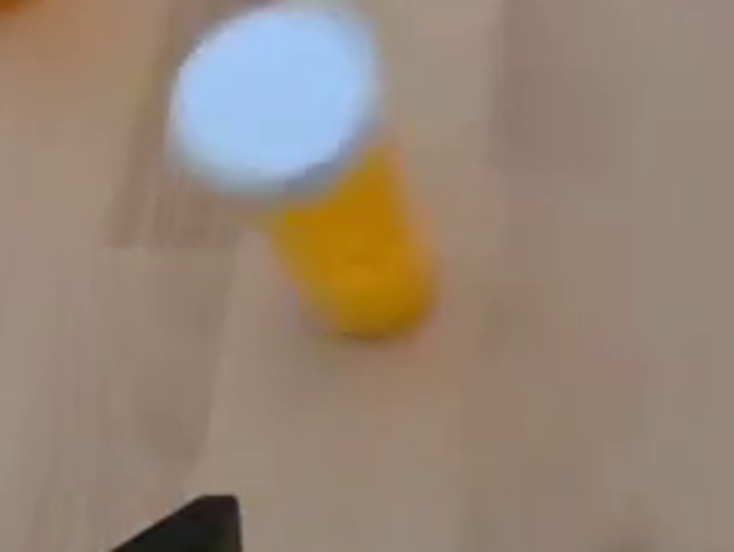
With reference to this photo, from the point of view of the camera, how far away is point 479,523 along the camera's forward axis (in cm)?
16.8

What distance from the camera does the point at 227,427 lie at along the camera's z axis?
0.185m

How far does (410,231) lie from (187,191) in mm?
56

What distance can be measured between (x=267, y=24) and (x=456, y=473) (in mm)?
77

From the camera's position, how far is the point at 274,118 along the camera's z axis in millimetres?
133

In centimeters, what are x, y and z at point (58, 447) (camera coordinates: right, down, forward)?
(-5.5, 3.1, 19.1)

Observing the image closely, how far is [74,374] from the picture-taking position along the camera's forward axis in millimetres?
196

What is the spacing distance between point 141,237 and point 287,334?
1.44 inches

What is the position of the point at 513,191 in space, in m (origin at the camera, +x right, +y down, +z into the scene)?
(0.026, -0.015, 0.190)

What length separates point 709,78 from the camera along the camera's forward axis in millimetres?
191

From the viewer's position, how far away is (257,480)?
0.589 ft

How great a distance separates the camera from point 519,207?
0.620ft

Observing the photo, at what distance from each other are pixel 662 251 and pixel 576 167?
0.022 meters

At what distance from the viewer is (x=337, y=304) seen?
0.175m

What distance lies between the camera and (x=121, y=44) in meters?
0.224

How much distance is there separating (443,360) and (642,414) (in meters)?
0.034

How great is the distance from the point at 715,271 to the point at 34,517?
12.3 cm

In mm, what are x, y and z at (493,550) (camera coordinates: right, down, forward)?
(20, 43, 166)
